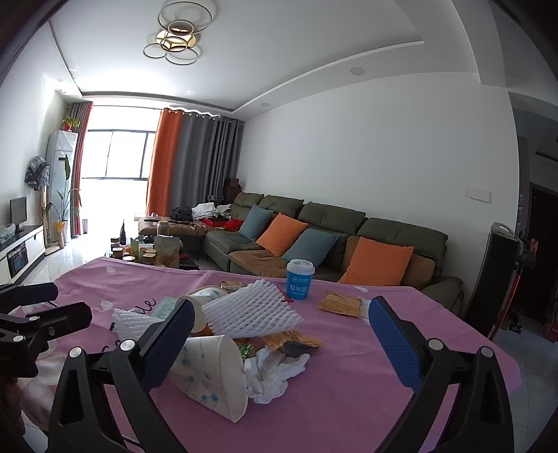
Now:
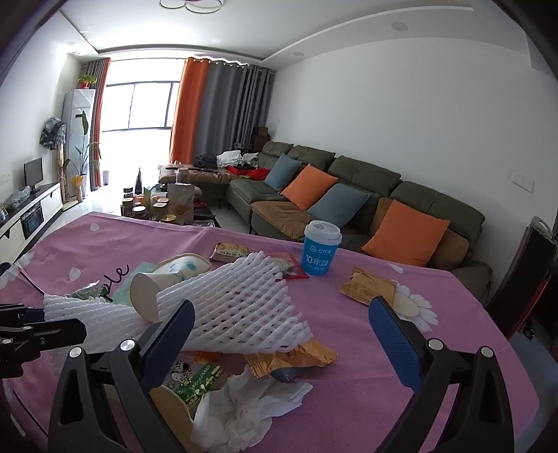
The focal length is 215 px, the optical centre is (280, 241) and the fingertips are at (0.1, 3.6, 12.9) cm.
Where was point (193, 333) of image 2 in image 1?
[230, 326]
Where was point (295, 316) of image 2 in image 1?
[292, 310]
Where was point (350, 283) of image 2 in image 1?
[325, 301]
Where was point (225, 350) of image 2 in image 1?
[252, 334]
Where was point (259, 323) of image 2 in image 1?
[271, 316]
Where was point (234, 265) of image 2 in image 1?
[248, 287]
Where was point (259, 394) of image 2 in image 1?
[277, 363]
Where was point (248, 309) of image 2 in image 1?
[262, 310]
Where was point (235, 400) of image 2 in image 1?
[261, 368]
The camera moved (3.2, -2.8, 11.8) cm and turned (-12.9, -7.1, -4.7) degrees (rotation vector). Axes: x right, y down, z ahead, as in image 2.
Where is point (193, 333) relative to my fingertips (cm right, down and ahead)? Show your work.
Match in image 1: (230, 326)
Lens distortion: too large to triangulate
Estimated depth ≈ 13.7 cm
Right of the camera ≈ -6.4 cm
Down from the camera ≈ 6.7 cm
From the fingertips = (right, down, depth) - fingertips = (-6.4, 6.7, 13.7) - (0.1, 3.6, 12.9) = (-6.5, 3.1, 0.8) cm
Would closing now pinch that exact spot? no
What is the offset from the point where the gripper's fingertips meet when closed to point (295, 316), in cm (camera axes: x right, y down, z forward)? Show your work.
Match in image 1: (292, 310)
Lens distortion: small
Without the rotation = (292, 310) rotated by (12.9, 7.1, 4.7) degrees = (314, 262)
Disparity in y = 262 - 316 = -54 px
Pixels from centre = 262 - 241 = 21 px
Depth = (focal length · move down - pixels from centre · move ahead) / disparity = (215 · (-2.8) - 21 · 11.8) / (-54) = (-602 - 247.8) / (-54) = -849.8 / (-54) = 15.7 cm
Right of the camera ≈ 1.1 cm
Down from the camera ≈ 5.7 cm
From the fingertips = (right, down, depth) - fingertips = (1.1, 5.7, 15.7) - (0.1, 3.6, 12.9) = (1.0, 2.1, 2.8) cm
Would closing now pinch that exact spot? no
